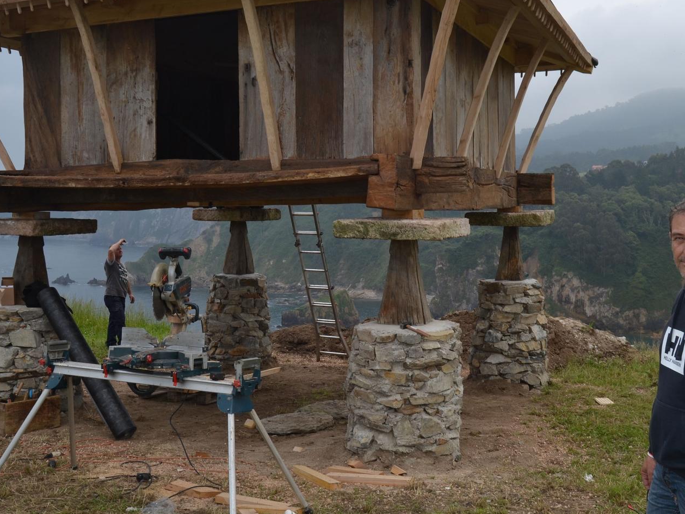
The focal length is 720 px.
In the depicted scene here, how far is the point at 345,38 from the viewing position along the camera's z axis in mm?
7042

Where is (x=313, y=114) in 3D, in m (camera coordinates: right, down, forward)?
(-0.29, -1.44, 7.24)

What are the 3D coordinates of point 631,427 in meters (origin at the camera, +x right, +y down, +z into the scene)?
(3.35, 1.97, 8.32)

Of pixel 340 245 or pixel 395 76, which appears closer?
pixel 395 76

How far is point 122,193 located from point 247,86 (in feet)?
7.53

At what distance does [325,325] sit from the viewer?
15.1 m

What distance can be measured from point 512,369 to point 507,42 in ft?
15.6

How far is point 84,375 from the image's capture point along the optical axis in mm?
5935

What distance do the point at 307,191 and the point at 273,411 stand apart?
130 inches

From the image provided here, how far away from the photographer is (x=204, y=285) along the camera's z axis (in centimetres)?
5832

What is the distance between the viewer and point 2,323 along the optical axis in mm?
8877

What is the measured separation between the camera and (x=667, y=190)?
2342 inches

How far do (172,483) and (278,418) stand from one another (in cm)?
233

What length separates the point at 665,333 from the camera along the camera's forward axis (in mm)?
3260

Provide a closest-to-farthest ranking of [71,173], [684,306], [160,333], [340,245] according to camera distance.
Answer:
[684,306]
[71,173]
[160,333]
[340,245]

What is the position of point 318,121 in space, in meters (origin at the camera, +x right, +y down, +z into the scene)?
(-0.24, -1.37, 7.21)

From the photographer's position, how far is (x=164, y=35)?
10210 millimetres

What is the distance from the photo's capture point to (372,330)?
7.16 m

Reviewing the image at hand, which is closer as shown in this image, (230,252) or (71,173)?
(71,173)

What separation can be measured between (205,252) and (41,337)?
60.9 m

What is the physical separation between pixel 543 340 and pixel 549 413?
1.71m

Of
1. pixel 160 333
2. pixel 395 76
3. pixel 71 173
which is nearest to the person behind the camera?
pixel 395 76

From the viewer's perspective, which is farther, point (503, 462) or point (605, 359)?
point (605, 359)
